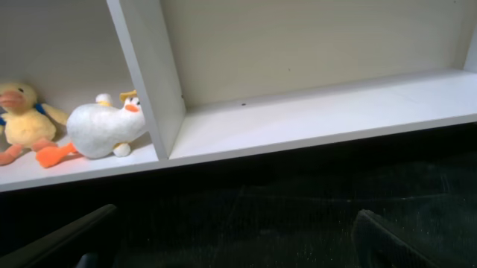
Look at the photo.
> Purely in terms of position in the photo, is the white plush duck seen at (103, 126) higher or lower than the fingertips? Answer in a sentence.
In the photo, the white plush duck seen at (103, 126) appears higher than the fingertips.
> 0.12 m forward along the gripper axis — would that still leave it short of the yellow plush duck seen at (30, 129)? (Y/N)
Y
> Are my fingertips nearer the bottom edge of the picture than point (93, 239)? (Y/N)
N.
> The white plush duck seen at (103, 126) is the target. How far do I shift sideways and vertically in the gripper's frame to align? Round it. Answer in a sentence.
The alignment correction needed for the white plush duck seen at (103, 126) in the gripper's frame is 0.19 m left and 0.07 m down.
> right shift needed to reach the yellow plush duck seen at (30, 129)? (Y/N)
N
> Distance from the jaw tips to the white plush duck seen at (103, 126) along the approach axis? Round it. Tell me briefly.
About 0.22 m along the axis.
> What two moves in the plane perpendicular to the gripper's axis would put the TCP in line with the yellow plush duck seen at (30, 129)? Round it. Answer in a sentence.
The gripper should go 0.34 m left and 0.10 m down.
